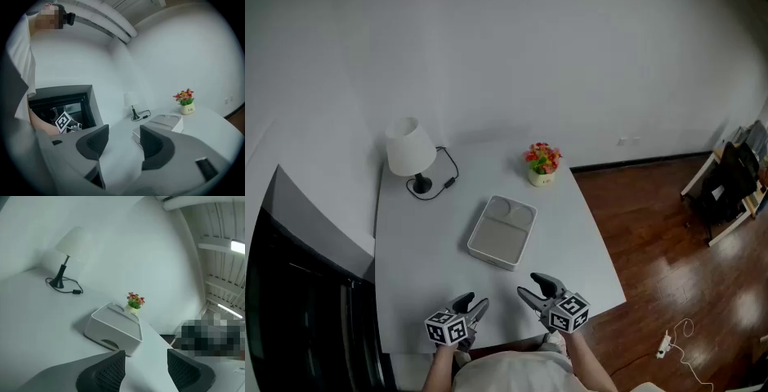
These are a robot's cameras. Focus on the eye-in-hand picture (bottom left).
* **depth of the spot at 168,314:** 194.7 centimetres.
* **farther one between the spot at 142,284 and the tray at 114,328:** The spot at 142,284.
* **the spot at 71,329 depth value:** 26.7 centimetres.
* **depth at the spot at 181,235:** 115.9 centimetres.
